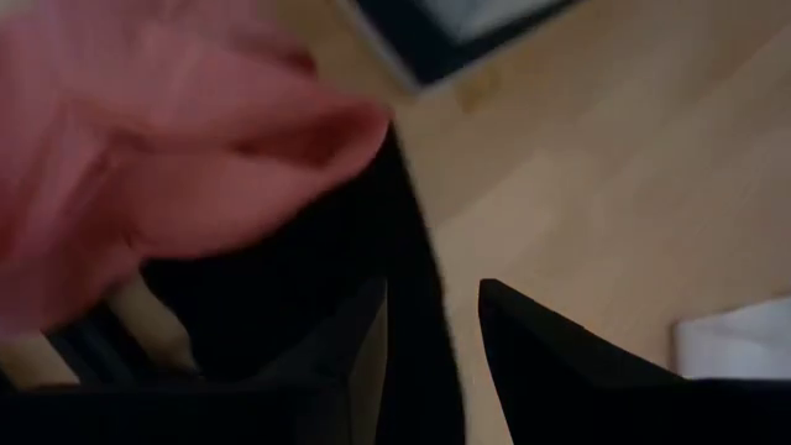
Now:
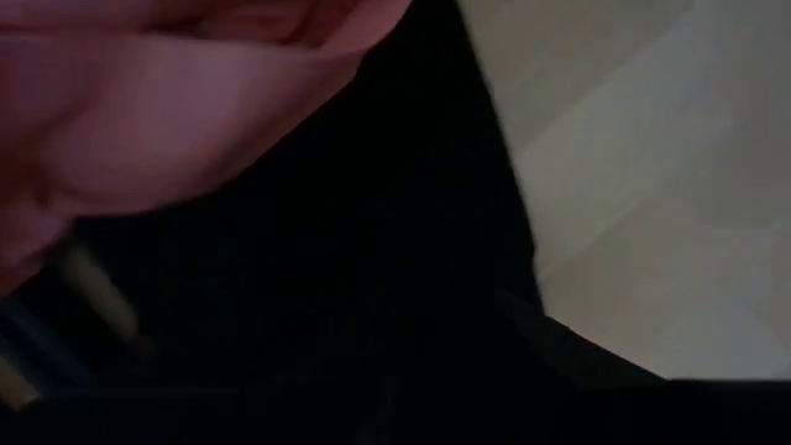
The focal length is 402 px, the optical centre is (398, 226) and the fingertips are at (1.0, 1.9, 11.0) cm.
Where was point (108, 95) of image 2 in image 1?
[191, 184]
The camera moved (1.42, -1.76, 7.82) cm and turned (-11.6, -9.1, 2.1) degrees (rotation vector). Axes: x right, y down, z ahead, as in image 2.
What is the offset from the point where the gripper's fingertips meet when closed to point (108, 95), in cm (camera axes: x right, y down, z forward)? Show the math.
Same point in image 1: (191, 184)
Lens distortion: small
Corrected for the turn = (191, 184) rotated by (11.6, 9.1, -2.1) degrees = (257, 111)
Shift in x = 257 - 108 = 149 px
Pixels from centre = 257 - 398 = -141 px
Depth = (focal length × move right - pixels from centre × move ahead) / shift = (402 × 1.42 - (-141) × 7.82) / 149 = (570.84 - (-1102.62)) / 149 = 1673.46 / 149 = 11.2 cm
Right of the camera = (x - centre x) × depth / focal length = (108 - 398) × 11.2 / 402 = -8.1 cm
Down from the camera = (y - centre y) × depth / focal length = (95 - 226) × 11.2 / 402 = -3.6 cm
From the fingertips = (right, down, depth) - fingertips = (-8.1, -3.6, 11.2) - (1.0, 1.9, 11.0) = (-9.1, -5.5, 0.2) cm
Between the fingers? no
